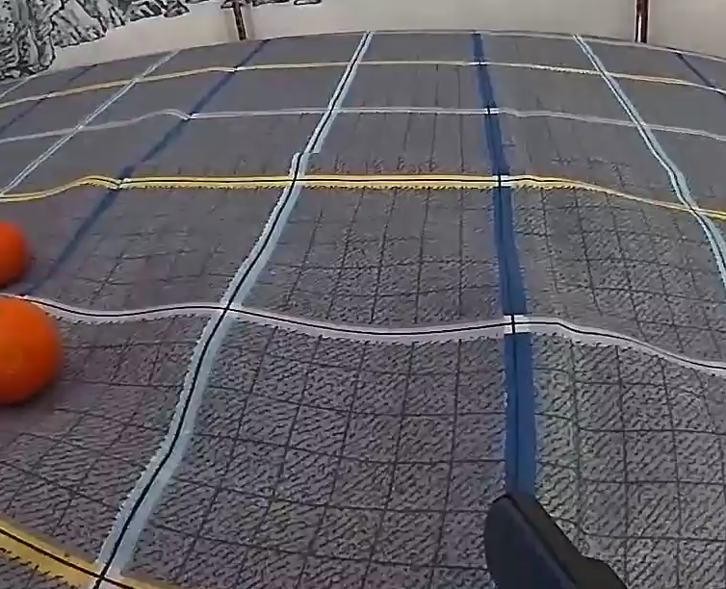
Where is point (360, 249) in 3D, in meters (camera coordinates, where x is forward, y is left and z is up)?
(0.250, 0.001, 0.019)

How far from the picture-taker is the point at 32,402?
18.5 cm

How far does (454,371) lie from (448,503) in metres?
0.050

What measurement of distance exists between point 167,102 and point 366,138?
0.190 m

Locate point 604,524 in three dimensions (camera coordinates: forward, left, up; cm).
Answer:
(14.4, -6.9, -6.0)

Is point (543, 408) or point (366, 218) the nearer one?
point (543, 408)

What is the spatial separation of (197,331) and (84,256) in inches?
3.66

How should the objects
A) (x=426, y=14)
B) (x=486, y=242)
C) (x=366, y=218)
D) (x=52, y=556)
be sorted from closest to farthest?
(x=52, y=556) < (x=486, y=242) < (x=366, y=218) < (x=426, y=14)

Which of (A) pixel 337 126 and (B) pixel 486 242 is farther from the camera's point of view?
(A) pixel 337 126

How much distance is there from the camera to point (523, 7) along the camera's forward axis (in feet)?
2.003

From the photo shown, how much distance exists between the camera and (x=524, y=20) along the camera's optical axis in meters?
0.619

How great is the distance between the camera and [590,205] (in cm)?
27.1

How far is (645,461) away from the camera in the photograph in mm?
158

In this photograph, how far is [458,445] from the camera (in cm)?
16.9

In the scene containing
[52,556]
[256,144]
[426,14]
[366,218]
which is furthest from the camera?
[426,14]

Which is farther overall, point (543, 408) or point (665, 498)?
point (543, 408)

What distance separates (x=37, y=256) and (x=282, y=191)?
0.131 meters

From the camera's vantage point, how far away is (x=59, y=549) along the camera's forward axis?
0.460ft

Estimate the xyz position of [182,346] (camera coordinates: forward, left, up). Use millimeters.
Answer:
(206, 65, -19)

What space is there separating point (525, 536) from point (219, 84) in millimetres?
447

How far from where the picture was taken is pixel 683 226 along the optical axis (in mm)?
255

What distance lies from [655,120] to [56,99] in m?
0.520

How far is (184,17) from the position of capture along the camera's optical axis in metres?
0.679
